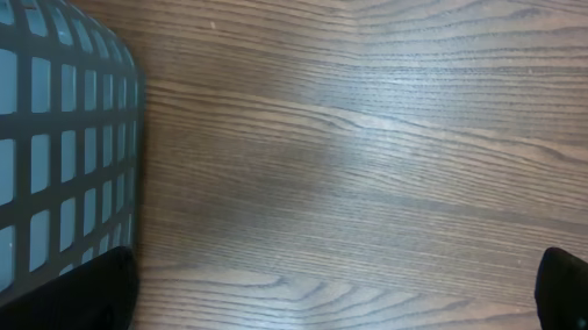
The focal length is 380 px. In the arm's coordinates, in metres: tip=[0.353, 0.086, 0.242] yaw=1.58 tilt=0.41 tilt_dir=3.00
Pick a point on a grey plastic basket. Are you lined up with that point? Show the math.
Grey plastic basket: at (52, 78)
Where the gripper would land: (312, 158)
Error right in the picture ≈ -0.126 m
Error up in the picture ≈ 0.055 m
Picture right, in the arm's axes = (cos(yaw), sin(yaw)) = (cos(1.58), sin(1.58)) = (-0.009, 1.000)
Picture up, in the arm's axes = (-sin(yaw), cos(yaw)) = (-1.000, -0.009)
Move = error right × picture right + error up × picture up = -0.126 × (-0.009, 1.000) + 0.055 × (-1.000, -0.009) = (-0.054, -0.126) m
Goal = tip + move = (0.353, 0.086) + (-0.054, -0.126) = (0.299, -0.040) m
Distance to move = √((-0.054)² + (-0.126)²) = 0.137 m
Lined up (within 0.02 m)? 0.137 ≥ 0.02, so no
